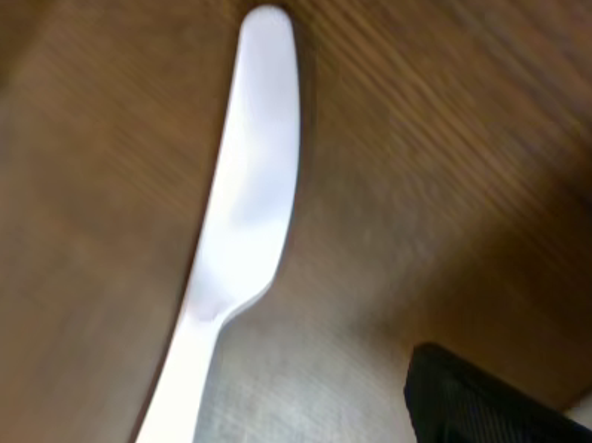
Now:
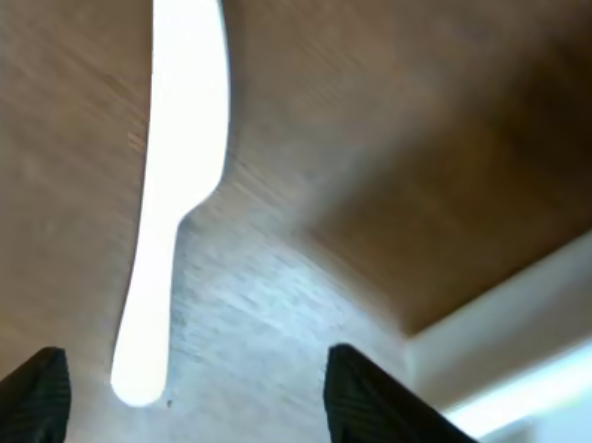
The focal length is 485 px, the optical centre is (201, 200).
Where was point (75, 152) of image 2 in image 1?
[132, 234]
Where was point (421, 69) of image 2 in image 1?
[504, 148]
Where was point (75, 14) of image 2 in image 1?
[152, 84]
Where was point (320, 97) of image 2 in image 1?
[401, 176]
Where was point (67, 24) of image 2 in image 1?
[143, 94]
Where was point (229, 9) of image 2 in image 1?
[312, 83]
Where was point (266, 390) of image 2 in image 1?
out of view
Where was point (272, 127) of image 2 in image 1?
[350, 208]
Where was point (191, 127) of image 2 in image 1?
[263, 207]
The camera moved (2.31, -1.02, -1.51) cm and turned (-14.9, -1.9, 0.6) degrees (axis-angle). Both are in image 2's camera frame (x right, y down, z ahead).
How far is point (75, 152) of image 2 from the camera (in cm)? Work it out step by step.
Same point in image 1: (132, 234)
Lens distortion: small
With the camera's turn undone = (132, 234) rotated by (14.9, 1.9, -0.6) degrees = (147, 107)
Disparity in x = 147 - 75 = 72 px
Pixels from centre = 147 - 201 = -54 px
Depth = (focal length · move right - pixels from centre · move ahead) / disparity = (485 · 2.31 - (-54) · (-1.51)) / 72 = (1120.35 - 81.54) / 72 = 1038.81 / 72 = 14.4 cm
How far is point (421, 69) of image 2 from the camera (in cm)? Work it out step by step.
Same point in image 1: (504, 148)
Lens distortion: small
With the camera's turn undone = (504, 148) rotated by (14.9, 1.9, -0.6) degrees = (547, 7)
Disparity in x = 547 - 421 = 126 px
Pixels from centre = 547 - 201 = 346 px
Depth = (focal length · move right - pixels from centre · move ahead) / disparity = (485 · 2.31 - 346 · (-1.51)) / 126 = (1120.35 - (-522.46)) / 126 = 1642.81 / 126 = 13.0 cm
